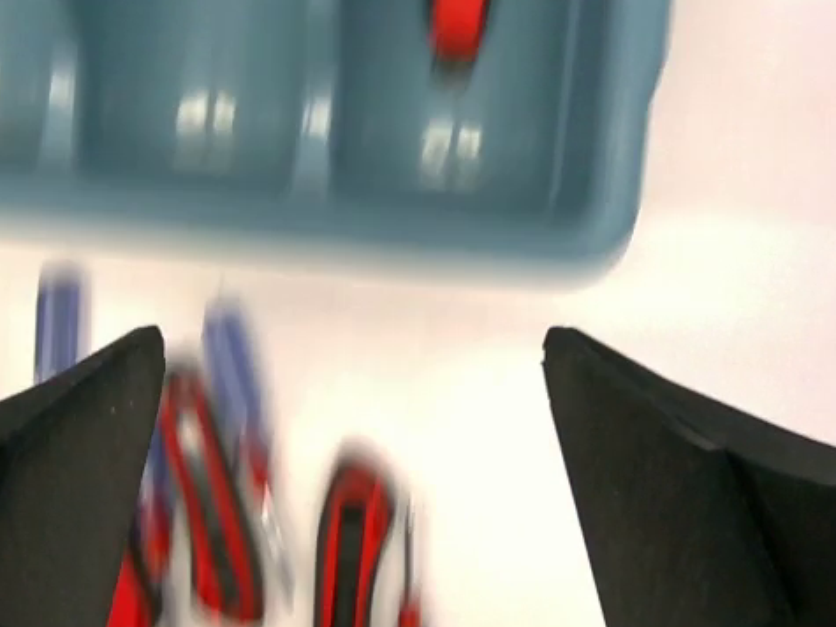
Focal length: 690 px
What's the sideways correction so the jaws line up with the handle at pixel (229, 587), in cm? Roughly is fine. Left: 7 cm.
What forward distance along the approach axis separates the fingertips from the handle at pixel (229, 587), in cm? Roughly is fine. 3 cm.
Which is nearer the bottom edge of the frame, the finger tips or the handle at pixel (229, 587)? The handle at pixel (229, 587).
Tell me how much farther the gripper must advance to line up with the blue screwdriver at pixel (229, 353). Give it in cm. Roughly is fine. 12 cm.
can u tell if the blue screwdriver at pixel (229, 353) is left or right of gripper Left.
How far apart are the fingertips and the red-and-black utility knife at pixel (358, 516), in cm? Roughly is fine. 26 cm.
